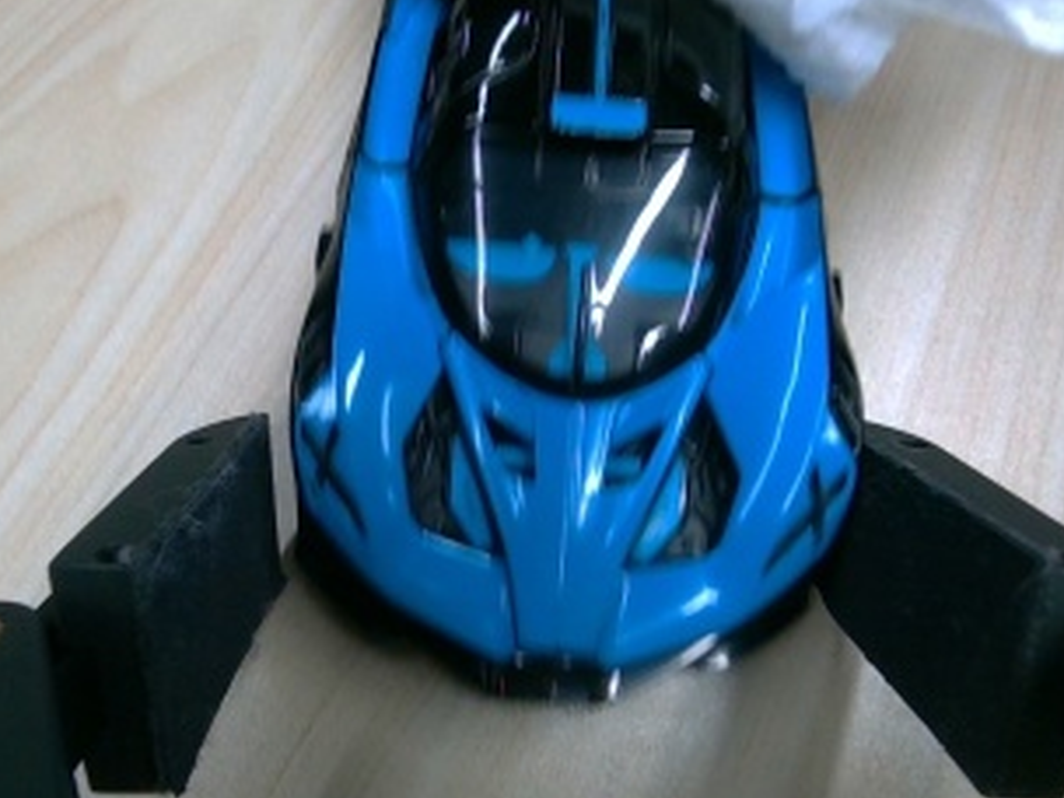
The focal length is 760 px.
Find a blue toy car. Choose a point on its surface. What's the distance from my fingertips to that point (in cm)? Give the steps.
Where the fingertips would meet: at (545, 453), depth ≈ 11.2 cm
Blue toy car: at (575, 400), depth ≈ 7.7 cm
Ahead = object depth − fingertip depth = 7.7 − 11.2 = -3.5 cm
Right of the fingertips ≈ 0.0 cm
Down from the fingertips ≈ -0.7 cm
Distance = √(ahead² + right² + down²) = √((-3.5)² + 0.0² + (-0.7)²) = 3.6 cm
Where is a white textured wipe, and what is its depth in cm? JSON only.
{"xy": [827, 29], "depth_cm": 8.3}
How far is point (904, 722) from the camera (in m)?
0.095
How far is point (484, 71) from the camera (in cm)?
8.8
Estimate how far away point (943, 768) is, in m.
0.093
